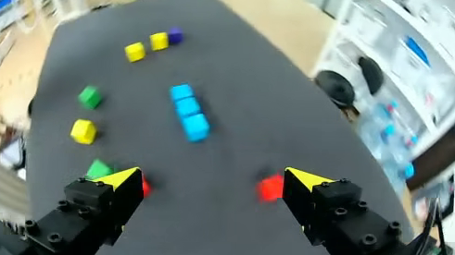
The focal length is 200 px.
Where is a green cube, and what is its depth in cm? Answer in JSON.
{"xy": [89, 97], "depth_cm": 31.9}
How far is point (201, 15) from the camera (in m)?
0.616
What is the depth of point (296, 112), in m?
0.390
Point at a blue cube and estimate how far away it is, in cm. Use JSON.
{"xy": [196, 127], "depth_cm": 31.0}
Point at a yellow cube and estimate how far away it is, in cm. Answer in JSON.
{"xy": [82, 132], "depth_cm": 26.9}
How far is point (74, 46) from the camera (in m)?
0.461
